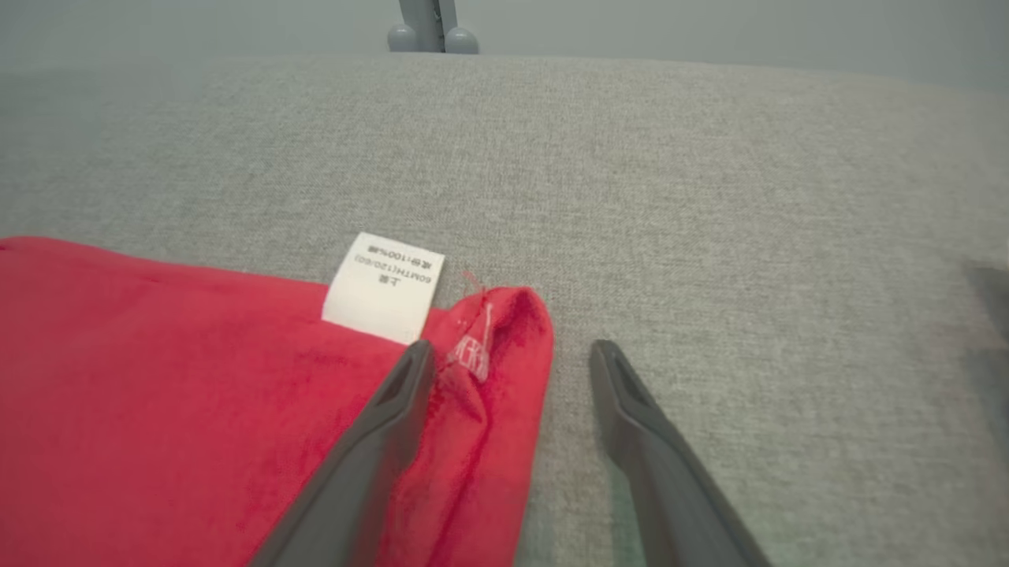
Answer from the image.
the white label depth	10.6 centimeters.
width of the white label	2.7 centimeters.
spatial distance the grey post to the white label	51.4 centimeters.
